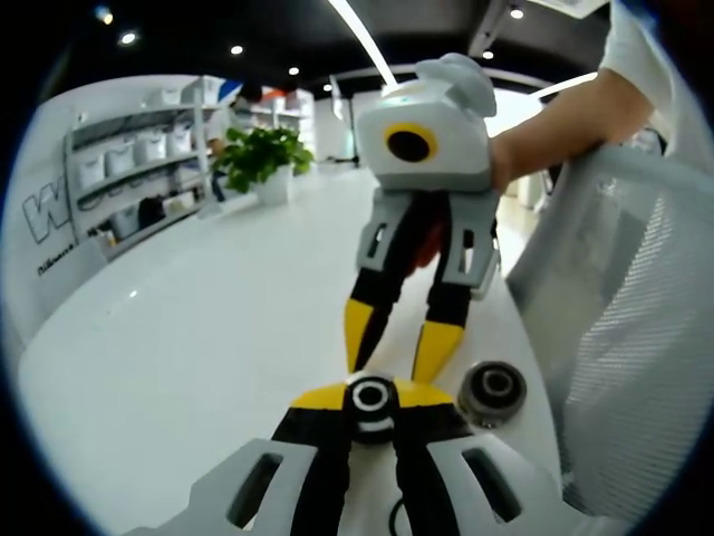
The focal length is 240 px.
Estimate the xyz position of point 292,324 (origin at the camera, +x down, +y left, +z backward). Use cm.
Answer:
(4.5, 6.5, -20.5)

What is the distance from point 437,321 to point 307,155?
0.787 metres

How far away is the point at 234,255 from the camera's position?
374 mm

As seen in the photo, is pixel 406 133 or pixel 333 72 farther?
pixel 333 72

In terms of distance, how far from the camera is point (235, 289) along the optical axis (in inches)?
10.54

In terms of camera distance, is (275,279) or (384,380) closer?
(384,380)

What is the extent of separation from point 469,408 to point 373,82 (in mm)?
5521

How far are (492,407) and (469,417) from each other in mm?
17

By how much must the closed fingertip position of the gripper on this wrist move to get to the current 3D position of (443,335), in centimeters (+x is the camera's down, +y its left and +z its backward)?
(-2.6, -3.8, -0.3)

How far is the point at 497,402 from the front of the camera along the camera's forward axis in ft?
0.335

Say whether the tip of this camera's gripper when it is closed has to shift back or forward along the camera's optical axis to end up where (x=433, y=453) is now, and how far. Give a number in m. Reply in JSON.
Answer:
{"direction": "back", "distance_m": 0.065}

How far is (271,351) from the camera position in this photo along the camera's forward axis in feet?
0.576

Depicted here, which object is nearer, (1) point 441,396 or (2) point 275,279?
(1) point 441,396

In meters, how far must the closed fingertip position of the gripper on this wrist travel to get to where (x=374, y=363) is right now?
0.046

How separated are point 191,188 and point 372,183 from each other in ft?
8.044

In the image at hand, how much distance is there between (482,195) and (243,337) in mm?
220

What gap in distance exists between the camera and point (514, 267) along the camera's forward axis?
0.789ft

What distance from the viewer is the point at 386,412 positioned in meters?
0.108

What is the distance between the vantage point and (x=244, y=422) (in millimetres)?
117

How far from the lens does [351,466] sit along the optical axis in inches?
3.75

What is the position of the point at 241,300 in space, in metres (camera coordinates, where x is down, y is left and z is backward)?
(0.030, 0.141, -0.245)

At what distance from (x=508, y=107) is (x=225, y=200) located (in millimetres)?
5162

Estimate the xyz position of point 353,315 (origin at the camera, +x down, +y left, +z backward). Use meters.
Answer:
(0.026, 0.007, -0.147)

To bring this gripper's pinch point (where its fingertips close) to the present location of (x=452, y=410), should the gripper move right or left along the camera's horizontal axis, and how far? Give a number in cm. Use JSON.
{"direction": "right", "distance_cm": 2.9}

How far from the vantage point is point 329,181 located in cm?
120.8

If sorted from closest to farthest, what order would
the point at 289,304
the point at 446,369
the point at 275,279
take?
1. the point at 446,369
2. the point at 289,304
3. the point at 275,279

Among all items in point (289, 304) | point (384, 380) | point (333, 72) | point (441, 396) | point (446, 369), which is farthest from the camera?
point (333, 72)
